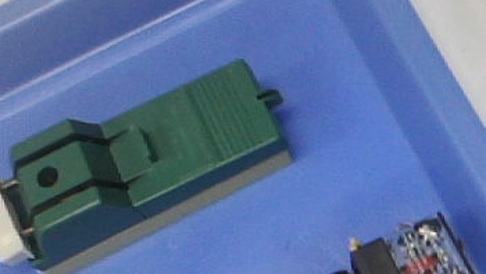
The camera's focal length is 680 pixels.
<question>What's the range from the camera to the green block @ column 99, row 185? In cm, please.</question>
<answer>Approximately 26.8 cm.</answer>
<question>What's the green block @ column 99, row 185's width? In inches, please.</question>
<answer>Approximately 1.9 in.</answer>
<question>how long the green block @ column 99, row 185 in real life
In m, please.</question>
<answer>Approximately 0.117 m.</answer>
